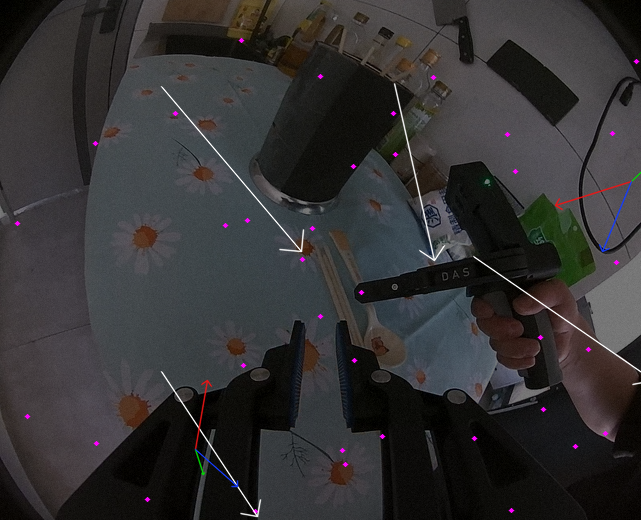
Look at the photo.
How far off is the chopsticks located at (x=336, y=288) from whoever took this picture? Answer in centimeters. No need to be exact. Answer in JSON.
{"answer_cm": 23}
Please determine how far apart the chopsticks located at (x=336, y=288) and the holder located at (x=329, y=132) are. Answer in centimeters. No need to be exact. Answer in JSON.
{"answer_cm": 14}
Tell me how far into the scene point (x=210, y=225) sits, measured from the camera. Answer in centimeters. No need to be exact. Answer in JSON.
{"answer_cm": 20}
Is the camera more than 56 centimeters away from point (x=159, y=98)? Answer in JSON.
{"answer": false}
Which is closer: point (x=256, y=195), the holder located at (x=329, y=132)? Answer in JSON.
{"answer": "holder located at (x=329, y=132)"}
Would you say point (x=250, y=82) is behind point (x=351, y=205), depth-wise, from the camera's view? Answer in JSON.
{"answer": true}
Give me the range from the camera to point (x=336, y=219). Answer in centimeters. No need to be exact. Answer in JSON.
{"answer_cm": 29}
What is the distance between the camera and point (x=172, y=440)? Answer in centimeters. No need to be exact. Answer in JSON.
{"answer_cm": 5}
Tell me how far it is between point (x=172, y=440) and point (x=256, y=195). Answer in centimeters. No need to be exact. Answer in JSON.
{"answer_cm": 24}
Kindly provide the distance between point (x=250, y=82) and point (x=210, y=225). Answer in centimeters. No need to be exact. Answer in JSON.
{"answer_cm": 41}
